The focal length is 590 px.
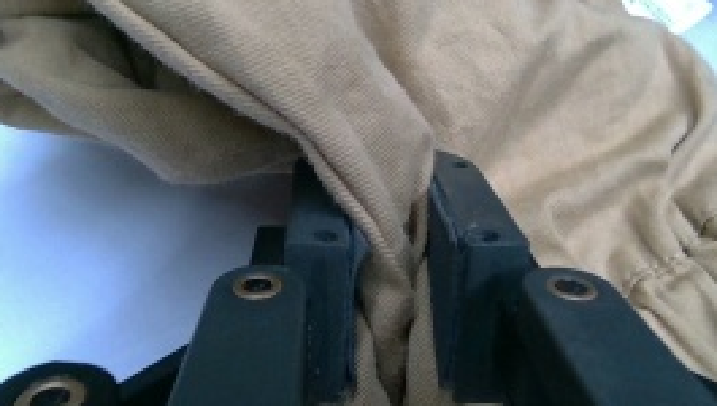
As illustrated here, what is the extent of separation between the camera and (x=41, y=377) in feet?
0.200

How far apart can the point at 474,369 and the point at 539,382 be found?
0.044ft

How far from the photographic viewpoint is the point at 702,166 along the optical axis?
0.173 m

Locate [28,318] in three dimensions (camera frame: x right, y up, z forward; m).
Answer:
(-0.070, -0.024, 0.121)

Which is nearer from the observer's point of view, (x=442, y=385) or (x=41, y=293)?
(x=442, y=385)

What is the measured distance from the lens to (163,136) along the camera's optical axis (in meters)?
0.095

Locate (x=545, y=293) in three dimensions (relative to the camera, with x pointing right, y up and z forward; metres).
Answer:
(0.022, -0.011, 0.072)

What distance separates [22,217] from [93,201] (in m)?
0.015

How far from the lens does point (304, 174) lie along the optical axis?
3.98 inches

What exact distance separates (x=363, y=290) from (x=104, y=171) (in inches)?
3.10

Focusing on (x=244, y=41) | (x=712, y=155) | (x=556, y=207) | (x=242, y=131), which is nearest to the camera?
(x=244, y=41)

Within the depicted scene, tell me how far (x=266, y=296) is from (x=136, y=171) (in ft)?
0.281

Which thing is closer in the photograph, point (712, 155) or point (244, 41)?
point (244, 41)

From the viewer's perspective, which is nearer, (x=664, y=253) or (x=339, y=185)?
(x=339, y=185)

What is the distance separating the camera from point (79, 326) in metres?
0.123

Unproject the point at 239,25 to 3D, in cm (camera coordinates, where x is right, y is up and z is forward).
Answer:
(-1.6, 2.4, 7.9)

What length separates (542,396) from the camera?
0.234 ft

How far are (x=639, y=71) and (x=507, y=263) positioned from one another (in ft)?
0.404

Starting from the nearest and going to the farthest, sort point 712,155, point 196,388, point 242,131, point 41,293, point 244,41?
point 196,388 < point 244,41 < point 242,131 < point 41,293 < point 712,155

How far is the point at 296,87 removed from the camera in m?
0.084

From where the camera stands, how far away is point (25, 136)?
13.8cm

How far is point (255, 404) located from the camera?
55 millimetres
